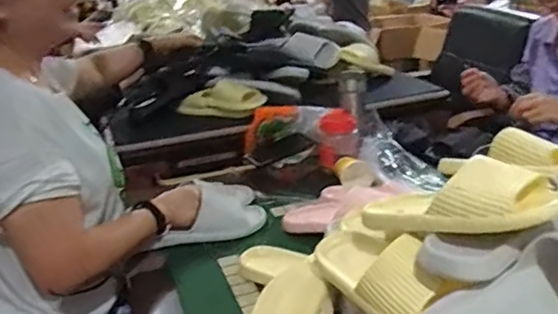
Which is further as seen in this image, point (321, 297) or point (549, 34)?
point (549, 34)

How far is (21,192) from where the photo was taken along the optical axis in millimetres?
764

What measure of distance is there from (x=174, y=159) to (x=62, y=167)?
0.454 metres

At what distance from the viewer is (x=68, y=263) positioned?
814 millimetres

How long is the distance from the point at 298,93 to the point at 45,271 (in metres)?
0.771

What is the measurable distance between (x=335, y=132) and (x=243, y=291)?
488 mm

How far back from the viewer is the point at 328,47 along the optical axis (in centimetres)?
143.7

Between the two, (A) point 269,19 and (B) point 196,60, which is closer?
(B) point 196,60

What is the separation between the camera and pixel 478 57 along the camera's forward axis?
6.654 feet

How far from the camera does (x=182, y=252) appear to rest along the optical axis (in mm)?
975

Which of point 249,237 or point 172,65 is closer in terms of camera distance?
point 249,237

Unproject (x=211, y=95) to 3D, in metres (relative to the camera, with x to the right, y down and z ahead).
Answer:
(-0.167, -0.154, 1.356)

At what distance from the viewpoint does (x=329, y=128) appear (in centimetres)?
123.8

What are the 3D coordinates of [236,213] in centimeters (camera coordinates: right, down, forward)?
(-8.1, 10.7, 103.0)

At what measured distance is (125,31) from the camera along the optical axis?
7.555 ft

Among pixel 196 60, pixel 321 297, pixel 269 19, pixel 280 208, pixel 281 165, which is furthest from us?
pixel 269 19

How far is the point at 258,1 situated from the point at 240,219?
1.103 m

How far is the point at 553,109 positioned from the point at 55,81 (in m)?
1.055

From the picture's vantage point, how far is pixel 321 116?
1248mm

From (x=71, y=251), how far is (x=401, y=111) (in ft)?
2.893

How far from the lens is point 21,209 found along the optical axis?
2.501ft

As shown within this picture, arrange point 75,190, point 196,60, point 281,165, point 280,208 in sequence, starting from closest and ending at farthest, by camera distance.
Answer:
1. point 75,190
2. point 280,208
3. point 281,165
4. point 196,60

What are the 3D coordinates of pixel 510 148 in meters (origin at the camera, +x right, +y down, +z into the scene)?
(0.299, -0.011, 0.711)
